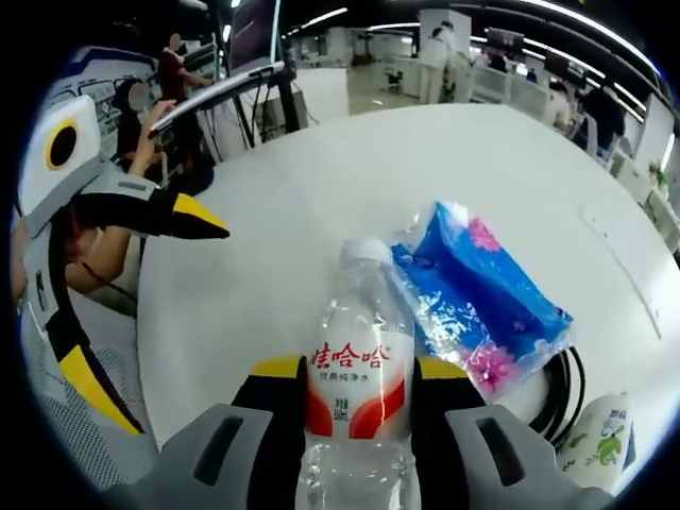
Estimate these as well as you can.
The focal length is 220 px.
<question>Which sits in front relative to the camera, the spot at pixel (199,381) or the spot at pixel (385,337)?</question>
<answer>spot at pixel (385,337)</answer>
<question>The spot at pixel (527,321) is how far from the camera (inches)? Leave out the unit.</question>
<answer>3.6</answer>
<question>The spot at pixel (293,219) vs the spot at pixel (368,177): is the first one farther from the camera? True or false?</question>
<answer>false</answer>
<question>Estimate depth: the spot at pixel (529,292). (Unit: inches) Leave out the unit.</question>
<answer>5.2</answer>
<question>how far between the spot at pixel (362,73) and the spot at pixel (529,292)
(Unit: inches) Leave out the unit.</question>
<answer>219.0</answer>
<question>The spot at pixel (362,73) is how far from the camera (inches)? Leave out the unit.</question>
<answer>149.8</answer>
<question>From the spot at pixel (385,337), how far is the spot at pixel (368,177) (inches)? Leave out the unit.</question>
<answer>8.3</answer>
